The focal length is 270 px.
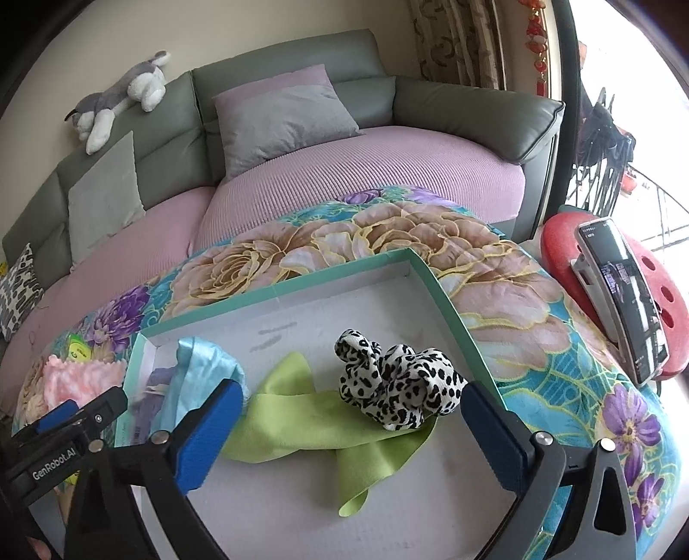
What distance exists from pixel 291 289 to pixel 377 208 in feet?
0.60

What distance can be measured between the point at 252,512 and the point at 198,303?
235mm

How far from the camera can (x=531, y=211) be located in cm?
63.4

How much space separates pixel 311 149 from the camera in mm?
620

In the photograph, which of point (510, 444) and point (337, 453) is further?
point (337, 453)

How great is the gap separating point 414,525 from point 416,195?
380mm

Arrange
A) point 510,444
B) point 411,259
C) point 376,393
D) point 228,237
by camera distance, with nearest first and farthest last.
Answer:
point 510,444 < point 376,393 < point 411,259 < point 228,237

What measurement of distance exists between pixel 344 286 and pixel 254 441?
0.15 metres

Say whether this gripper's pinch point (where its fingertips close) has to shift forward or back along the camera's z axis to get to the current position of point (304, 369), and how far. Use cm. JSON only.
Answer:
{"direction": "forward", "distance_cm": 5.8}

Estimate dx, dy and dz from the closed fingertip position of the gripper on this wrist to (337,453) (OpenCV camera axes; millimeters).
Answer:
(-8, 51, 8)

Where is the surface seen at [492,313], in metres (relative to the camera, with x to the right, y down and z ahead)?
(0.110, 0.007, 0.183)

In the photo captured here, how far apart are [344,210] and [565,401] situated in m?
0.34

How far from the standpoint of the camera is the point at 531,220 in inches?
26.14

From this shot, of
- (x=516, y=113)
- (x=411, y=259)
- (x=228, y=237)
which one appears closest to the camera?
(x=411, y=259)

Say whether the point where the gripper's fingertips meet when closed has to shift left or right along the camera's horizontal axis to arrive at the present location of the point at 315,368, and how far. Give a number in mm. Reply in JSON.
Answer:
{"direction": "left", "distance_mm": 27}

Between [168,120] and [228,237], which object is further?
[168,120]

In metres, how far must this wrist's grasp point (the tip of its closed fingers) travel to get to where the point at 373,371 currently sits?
0.01

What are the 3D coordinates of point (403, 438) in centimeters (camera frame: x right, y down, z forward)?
(3.2, 7.9, 14.0)

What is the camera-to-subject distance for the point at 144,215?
0.62 metres

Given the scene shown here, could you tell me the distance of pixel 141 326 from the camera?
271 mm

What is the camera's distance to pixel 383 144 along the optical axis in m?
0.55

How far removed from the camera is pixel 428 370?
0.402 ft

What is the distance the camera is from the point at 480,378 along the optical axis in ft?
0.47

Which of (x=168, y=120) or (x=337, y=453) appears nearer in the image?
(x=337, y=453)

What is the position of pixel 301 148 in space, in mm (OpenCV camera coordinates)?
(-134, -436, 642)

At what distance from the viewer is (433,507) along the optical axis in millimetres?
115

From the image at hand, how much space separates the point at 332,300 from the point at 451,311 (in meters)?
0.10
